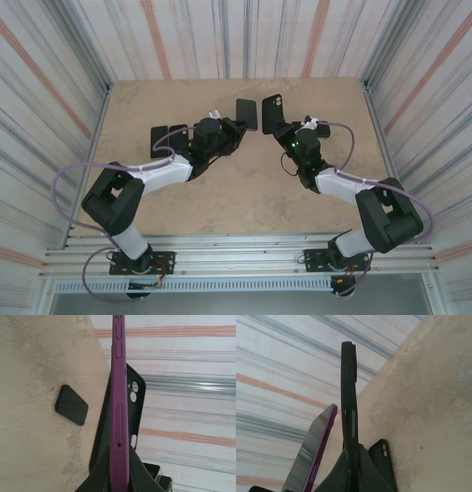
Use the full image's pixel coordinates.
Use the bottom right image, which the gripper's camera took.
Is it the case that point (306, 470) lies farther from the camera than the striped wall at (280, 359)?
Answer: no
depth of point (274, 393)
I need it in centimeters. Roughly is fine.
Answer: About 61cm from the camera.
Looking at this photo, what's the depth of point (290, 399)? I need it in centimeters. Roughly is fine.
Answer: I'd estimate 63cm.
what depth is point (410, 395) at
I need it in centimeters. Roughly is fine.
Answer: I'd estimate 33cm.
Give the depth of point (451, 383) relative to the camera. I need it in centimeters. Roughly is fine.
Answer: Maybe 25cm.
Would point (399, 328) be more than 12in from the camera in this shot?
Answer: yes
